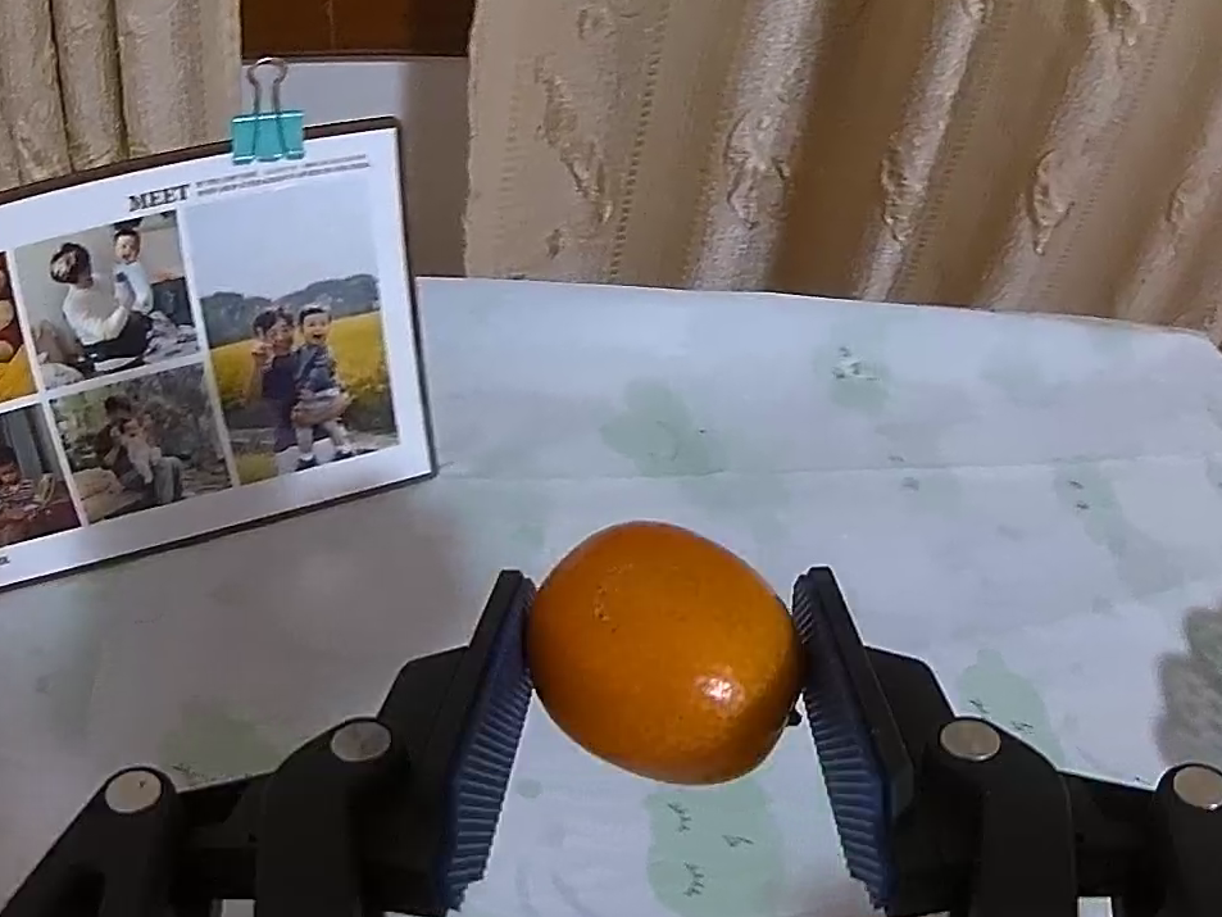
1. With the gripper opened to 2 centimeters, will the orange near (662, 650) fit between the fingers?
no
